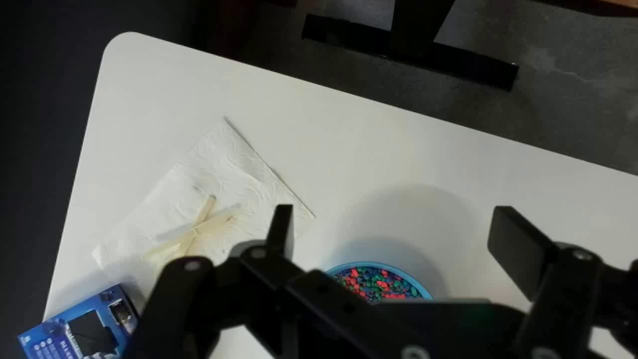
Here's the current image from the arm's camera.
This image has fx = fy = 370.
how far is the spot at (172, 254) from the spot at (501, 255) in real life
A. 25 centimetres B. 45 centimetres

B. 45 centimetres

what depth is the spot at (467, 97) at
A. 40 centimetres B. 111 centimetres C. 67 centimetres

B. 111 centimetres

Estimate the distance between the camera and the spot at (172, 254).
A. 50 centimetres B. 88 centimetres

A. 50 centimetres

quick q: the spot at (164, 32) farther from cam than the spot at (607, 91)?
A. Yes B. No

B. No

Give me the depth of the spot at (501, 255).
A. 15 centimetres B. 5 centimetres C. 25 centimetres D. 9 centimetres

A. 15 centimetres

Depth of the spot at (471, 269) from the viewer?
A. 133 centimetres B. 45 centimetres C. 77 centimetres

B. 45 centimetres

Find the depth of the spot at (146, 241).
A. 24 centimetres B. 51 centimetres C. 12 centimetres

B. 51 centimetres

